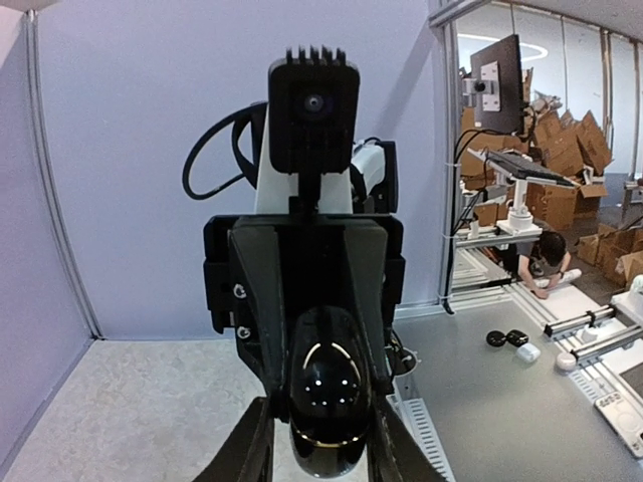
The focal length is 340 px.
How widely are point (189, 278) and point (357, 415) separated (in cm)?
83.6

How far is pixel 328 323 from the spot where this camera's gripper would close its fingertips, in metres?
0.028

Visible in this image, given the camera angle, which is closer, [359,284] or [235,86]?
[359,284]

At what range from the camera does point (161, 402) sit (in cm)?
60.9

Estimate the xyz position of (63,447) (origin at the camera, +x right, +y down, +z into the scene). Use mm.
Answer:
(-506, 418, 457)

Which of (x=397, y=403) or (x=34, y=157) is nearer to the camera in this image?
(x=397, y=403)

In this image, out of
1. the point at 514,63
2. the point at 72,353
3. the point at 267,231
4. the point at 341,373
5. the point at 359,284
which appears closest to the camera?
the point at 341,373

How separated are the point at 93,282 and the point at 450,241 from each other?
0.984 m

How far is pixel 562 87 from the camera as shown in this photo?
3429 millimetres

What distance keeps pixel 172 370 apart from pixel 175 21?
2.627 feet

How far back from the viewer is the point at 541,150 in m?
3.406

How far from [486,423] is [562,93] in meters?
4.696

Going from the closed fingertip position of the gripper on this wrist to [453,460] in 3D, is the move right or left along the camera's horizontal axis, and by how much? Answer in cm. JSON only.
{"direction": "right", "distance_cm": 21.8}

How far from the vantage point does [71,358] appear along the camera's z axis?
0.721m

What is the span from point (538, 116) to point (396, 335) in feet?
12.889

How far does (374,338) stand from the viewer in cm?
10.5

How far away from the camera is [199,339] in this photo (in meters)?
0.823

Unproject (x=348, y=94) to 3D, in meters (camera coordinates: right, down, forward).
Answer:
(0.012, -0.057, 0.130)

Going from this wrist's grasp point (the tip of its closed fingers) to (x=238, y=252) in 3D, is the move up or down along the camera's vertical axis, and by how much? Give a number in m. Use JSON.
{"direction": "up", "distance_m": 0.046}

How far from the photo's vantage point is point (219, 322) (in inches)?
6.97

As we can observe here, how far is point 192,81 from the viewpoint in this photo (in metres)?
0.674

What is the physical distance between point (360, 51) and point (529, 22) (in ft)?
14.098

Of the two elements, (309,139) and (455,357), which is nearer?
(309,139)

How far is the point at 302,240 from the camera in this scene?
157 millimetres

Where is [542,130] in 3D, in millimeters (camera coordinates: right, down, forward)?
(2671, -1274, 3368)

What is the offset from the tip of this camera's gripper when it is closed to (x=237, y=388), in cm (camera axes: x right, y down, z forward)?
(-17.0, 26.5, 56.4)

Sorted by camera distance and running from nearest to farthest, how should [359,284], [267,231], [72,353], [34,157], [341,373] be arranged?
1. [341,373]
2. [359,284]
3. [267,231]
4. [34,157]
5. [72,353]
